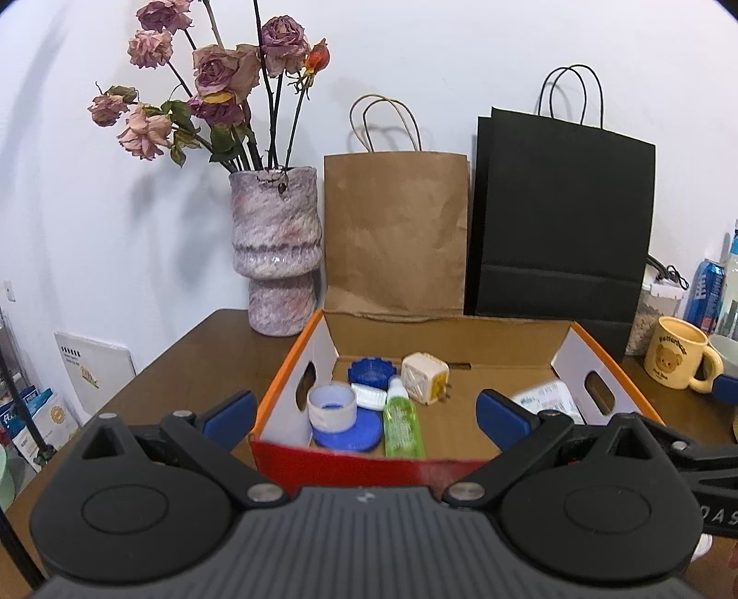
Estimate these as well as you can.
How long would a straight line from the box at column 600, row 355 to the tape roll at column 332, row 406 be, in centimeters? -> about 29.2 cm
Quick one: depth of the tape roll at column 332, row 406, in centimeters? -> about 29.0 cm
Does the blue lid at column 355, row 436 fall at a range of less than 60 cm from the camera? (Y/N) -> Y
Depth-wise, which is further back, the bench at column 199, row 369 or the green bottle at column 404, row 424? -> the bench
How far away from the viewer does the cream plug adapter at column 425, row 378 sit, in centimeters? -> about 34.6 cm
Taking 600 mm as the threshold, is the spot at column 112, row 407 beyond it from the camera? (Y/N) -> N
